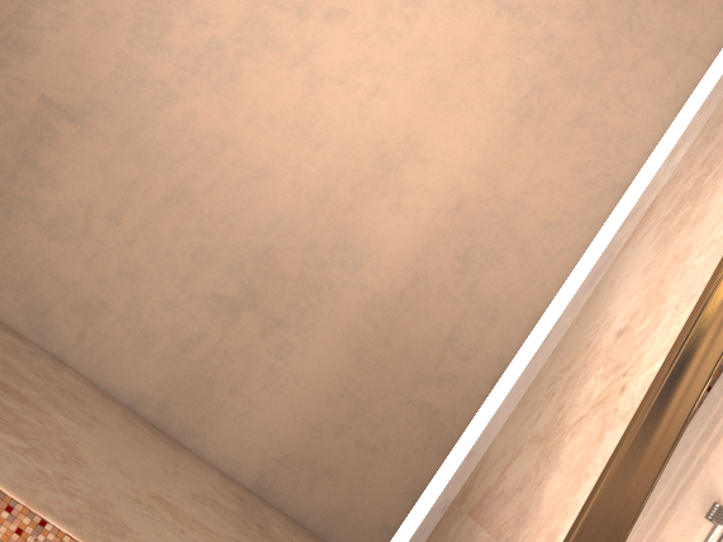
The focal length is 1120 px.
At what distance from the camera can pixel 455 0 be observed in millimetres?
6117

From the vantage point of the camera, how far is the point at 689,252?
4070 millimetres

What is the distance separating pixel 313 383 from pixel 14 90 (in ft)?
7.07

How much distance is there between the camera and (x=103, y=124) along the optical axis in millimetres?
5987

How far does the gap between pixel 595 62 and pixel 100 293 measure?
2.93m

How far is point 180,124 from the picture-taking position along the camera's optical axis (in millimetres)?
6000

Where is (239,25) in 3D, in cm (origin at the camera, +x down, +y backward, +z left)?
(-130, -606, 64)

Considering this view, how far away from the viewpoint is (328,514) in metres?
5.82

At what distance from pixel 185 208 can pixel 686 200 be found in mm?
2618

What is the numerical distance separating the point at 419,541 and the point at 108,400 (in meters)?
1.68

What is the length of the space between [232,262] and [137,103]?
968 millimetres

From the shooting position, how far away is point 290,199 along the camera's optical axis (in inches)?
235

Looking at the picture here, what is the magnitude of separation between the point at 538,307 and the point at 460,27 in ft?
5.19

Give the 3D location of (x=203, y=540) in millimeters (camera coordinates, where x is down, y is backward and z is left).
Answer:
(923, -3855, 539)

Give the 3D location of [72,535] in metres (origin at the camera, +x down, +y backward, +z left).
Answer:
(0.67, -2.89, 0.73)

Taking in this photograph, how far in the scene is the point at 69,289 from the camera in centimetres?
590

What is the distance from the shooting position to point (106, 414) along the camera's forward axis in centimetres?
515

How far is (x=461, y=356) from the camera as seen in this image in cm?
593
